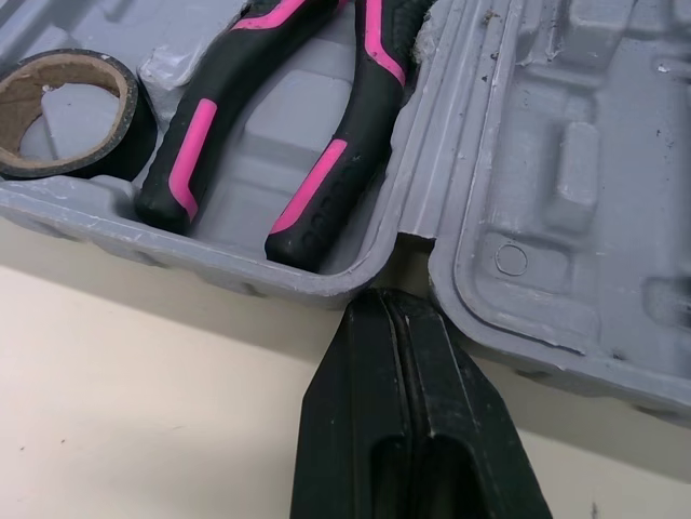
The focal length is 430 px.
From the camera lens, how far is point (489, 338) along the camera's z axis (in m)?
0.075

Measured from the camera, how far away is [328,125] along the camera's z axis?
109 mm

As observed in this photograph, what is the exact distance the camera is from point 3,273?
0.100m

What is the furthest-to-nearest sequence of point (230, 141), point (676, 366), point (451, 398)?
point (230, 141), point (676, 366), point (451, 398)

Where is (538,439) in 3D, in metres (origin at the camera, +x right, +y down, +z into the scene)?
(0.039, 0.037, 0.087)

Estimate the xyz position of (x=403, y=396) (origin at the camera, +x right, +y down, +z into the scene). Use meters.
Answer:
(0.008, 0.020, 0.062)

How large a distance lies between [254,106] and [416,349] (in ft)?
0.249

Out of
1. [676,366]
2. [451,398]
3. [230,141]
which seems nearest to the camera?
[451,398]

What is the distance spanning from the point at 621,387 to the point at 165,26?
0.478ft

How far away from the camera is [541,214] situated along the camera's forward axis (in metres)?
0.097

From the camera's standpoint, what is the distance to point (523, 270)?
0.096 metres

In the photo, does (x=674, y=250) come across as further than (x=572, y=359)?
Yes

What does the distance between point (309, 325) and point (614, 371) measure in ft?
0.196

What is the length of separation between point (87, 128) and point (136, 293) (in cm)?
4.3

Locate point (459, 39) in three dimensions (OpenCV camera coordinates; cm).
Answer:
(2.8, -5.6, 10.7)

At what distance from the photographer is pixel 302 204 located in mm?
87

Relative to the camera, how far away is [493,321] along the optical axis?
75 millimetres

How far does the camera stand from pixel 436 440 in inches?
2.18

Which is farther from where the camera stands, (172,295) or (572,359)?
(172,295)

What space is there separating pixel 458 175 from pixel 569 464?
0.063 meters

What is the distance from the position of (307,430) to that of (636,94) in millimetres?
121

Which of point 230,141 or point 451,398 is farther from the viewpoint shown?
point 230,141

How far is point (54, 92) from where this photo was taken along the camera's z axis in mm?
109
